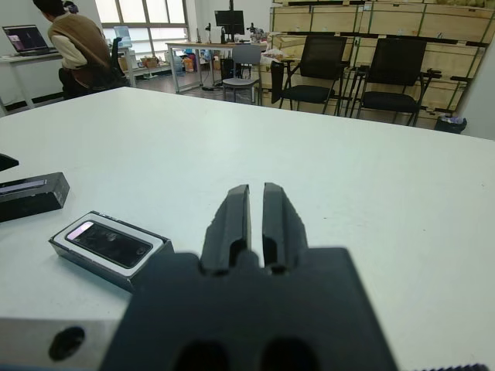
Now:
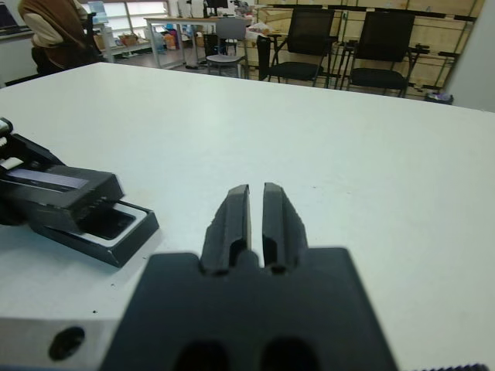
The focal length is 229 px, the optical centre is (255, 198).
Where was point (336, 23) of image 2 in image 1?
[348, 49]
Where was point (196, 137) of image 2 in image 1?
[209, 164]
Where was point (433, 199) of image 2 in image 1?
[440, 234]
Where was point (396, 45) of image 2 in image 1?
[407, 70]
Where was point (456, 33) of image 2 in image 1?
[468, 58]
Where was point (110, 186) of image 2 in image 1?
moved
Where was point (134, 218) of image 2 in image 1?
[150, 246]
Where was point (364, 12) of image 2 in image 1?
[376, 39]
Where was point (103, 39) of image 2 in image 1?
[126, 61]
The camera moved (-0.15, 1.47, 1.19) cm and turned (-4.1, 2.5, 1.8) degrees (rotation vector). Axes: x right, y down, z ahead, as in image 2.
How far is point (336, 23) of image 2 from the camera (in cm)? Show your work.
Same point in image 1: (348, 49)
Lens distortion: small
With the camera's turn undone = (348, 49) rotated by (4.1, -2.5, -1.8) degrees = (336, 24)
Disparity in y = 24 − 23 = 1 px, too small to triangulate
Estimated depth ≈ 226.1 cm
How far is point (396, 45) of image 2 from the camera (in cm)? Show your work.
Same point in image 1: (407, 70)
Lens distortion: small
With the camera's turn undone = (407, 70) rotated by (4.1, -2.5, -1.8) degrees = (395, 47)
Disparity in y = 47 − 45 = 2 px, too small to triangulate
Estimated depth ≈ 203.7 cm
